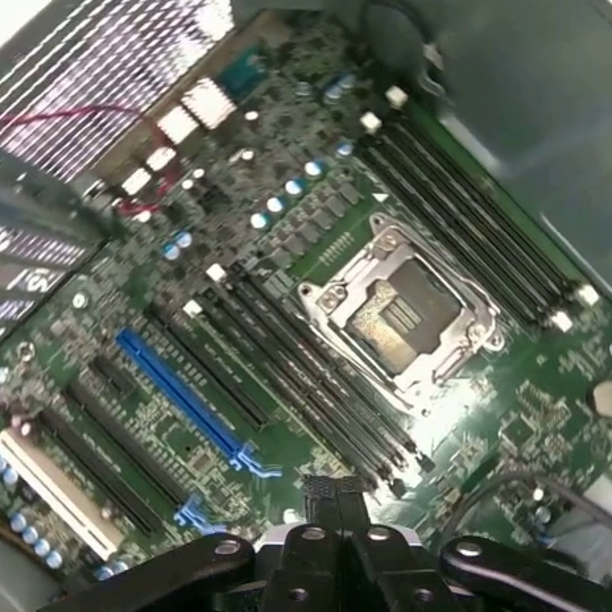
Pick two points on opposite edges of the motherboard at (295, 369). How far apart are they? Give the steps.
True size ≈ 31.8 cm
Endpoints: (74, 574), (496, 184)
Size in the image = √((496 - 74)² + (574 - 184)²) = 575 px
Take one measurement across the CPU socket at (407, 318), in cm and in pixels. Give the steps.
True size ≈ 8.4 cm
Endpoints: (350, 261), (457, 368)
Size in the image = √((457 - 350)² + (368 - 261)²) = 151 px
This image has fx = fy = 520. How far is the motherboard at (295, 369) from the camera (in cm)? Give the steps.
Distance from the camera = focal length × true size / size in the image = 520 × 31.8 / 575 = 28.8 cm
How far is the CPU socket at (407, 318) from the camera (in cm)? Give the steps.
Distance from the camera = focal length × true size / size in the image = 520 × 8.4 / 151 = 28.9 cm
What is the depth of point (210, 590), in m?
0.086
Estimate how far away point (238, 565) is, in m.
0.089
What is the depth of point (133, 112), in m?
0.246
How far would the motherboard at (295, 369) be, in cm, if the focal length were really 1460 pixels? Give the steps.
Distance from the camera = focal length × true size / size in the image = 1460 × 31.8 / 575 = 80.7 cm
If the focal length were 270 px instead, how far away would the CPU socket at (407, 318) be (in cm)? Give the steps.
Distance from the camera = focal length × true size / size in the image = 270 × 8.4 / 151 = 15.0 cm
